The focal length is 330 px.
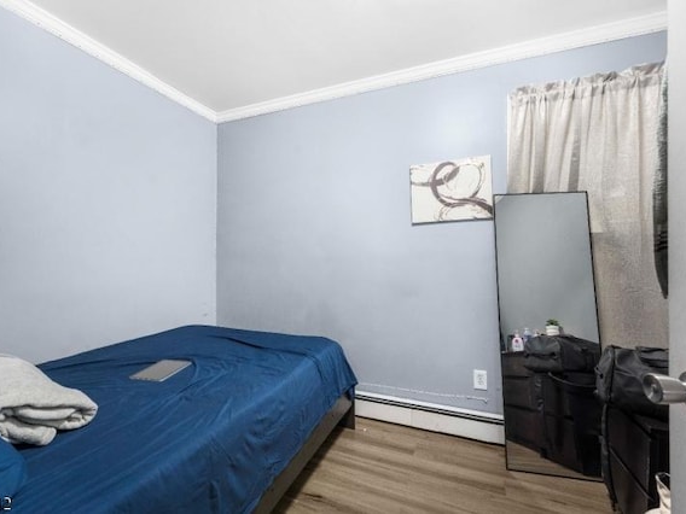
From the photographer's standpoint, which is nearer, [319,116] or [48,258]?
[48,258]

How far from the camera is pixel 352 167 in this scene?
8.44ft

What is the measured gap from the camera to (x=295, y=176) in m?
2.76

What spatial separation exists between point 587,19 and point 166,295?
11.0ft

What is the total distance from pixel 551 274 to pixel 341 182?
1.55m

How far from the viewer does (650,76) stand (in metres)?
1.87

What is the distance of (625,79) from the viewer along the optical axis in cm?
192

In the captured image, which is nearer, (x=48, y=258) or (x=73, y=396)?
(x=73, y=396)

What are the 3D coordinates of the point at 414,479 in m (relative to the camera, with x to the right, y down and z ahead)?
(0.38, 1.18, 1.76)

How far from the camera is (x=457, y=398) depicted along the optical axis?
7.41 ft

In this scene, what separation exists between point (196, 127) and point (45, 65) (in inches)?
43.8

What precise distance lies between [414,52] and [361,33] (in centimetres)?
42

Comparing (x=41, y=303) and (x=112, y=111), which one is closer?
(x=41, y=303)

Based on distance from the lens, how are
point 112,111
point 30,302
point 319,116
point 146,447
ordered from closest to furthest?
point 146,447 < point 30,302 < point 112,111 < point 319,116

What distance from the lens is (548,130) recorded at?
6.78ft

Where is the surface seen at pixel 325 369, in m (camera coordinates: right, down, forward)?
(-0.11, 0.68, 1.98)

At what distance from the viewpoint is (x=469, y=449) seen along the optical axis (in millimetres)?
2065

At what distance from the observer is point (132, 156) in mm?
2313

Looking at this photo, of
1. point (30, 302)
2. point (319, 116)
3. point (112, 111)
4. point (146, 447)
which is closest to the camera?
point (146, 447)

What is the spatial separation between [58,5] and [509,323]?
315 cm

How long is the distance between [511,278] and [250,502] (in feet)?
5.95

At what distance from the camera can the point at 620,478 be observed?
150cm

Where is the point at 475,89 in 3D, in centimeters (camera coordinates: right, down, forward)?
(89, -114, 227)
